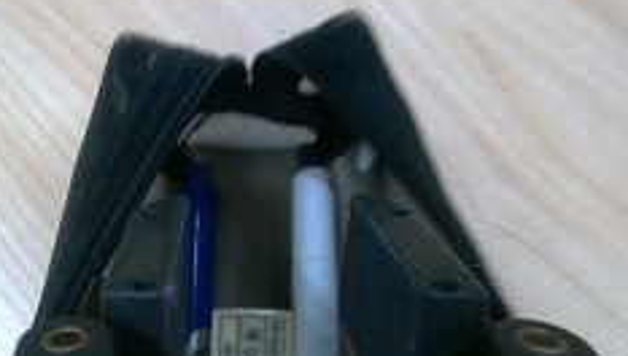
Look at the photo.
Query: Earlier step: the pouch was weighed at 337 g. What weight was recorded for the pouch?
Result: 337 g
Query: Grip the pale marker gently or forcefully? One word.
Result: Gently
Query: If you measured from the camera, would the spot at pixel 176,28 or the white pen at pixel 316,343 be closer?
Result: the white pen at pixel 316,343
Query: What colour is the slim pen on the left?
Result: Dark blue
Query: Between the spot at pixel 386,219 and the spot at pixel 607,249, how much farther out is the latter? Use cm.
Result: 9.6 cm
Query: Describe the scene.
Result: An open dark zippered pouch lies on a surface with a light wood grain. Inside are a slim pen, a thicker pale marker and a small item with printed markings. Dark gripper parts reach in from the bottom of the view.
